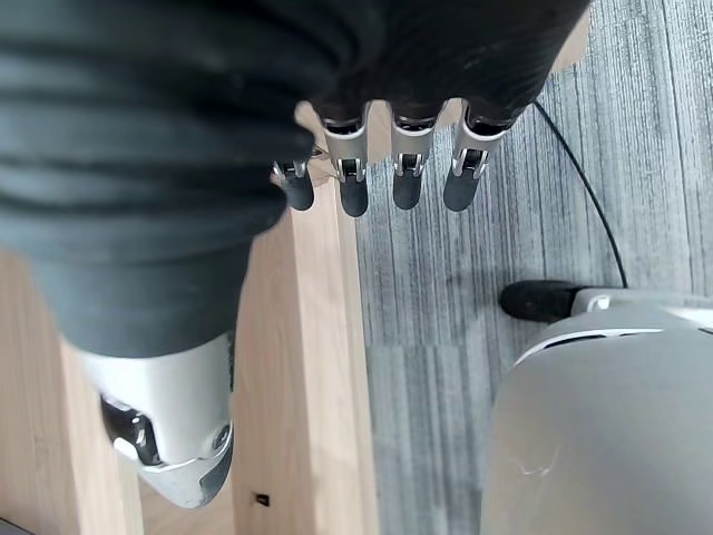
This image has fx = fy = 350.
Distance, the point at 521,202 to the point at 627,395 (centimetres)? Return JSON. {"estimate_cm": 50.7}
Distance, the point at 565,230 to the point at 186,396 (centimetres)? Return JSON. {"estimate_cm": 62.2}
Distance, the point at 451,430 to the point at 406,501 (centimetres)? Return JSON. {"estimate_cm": 17.8}
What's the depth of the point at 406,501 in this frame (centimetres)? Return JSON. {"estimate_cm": 68.5}
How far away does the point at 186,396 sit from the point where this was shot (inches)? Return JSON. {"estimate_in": 2.6}
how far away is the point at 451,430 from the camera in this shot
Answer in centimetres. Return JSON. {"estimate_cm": 64.1}
